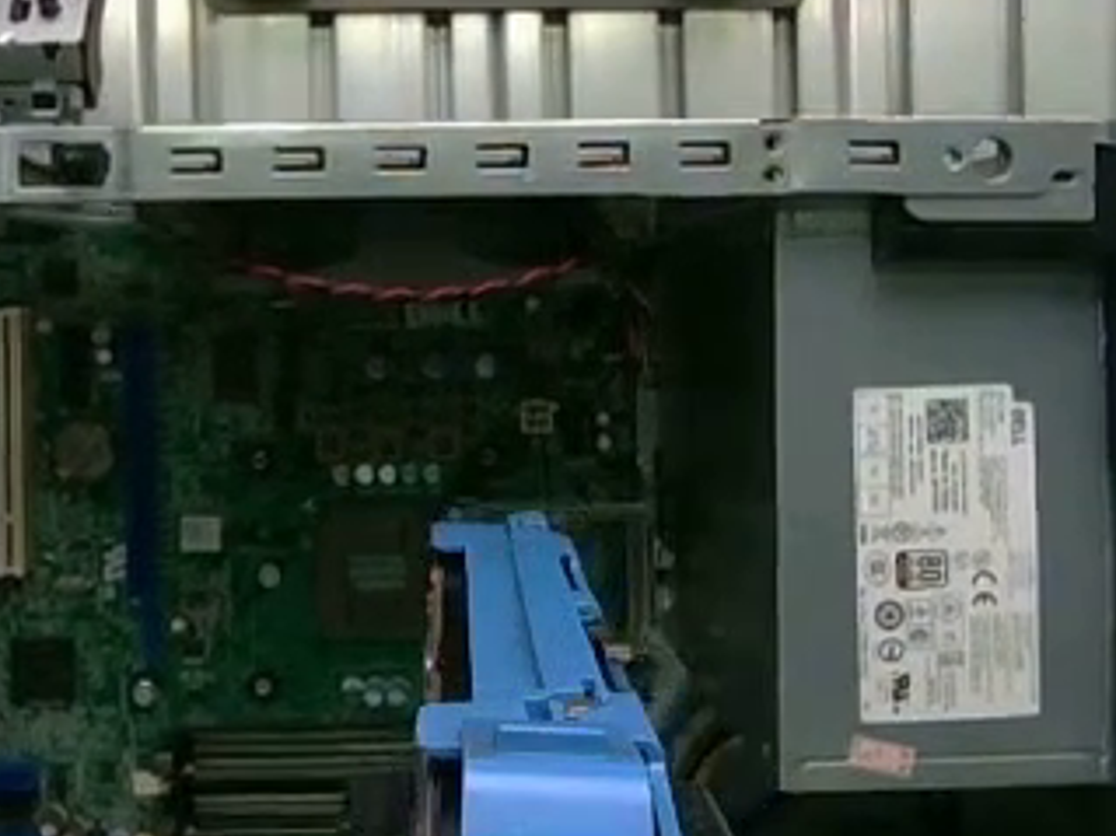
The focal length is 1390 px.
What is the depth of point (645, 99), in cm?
47.4
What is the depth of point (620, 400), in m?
0.457
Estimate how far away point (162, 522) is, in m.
0.453
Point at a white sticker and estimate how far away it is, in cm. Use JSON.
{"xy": [942, 452], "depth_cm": 31.9}
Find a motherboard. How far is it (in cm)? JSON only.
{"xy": [180, 459], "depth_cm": 45.3}
